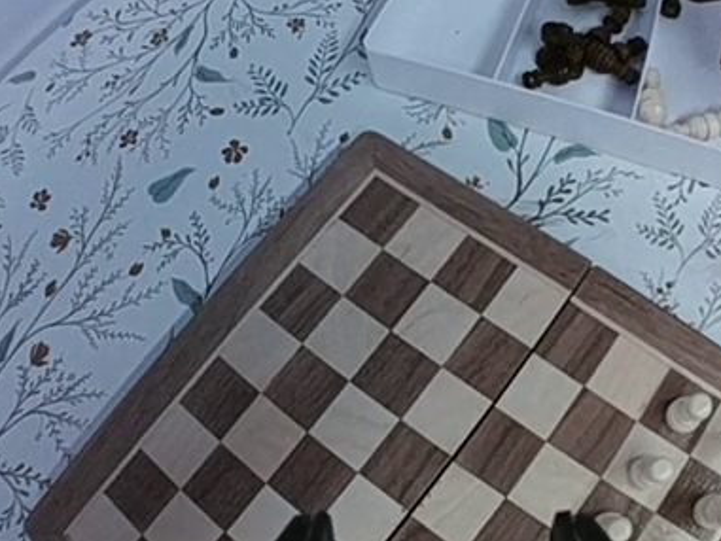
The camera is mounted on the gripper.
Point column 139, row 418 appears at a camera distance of 30 centimeters.
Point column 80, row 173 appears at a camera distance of 40 centimeters.
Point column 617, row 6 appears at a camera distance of 38 centimeters.
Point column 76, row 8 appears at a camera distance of 47 centimeters.
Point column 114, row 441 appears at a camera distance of 30 centimeters.
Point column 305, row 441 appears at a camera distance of 29 centimeters.
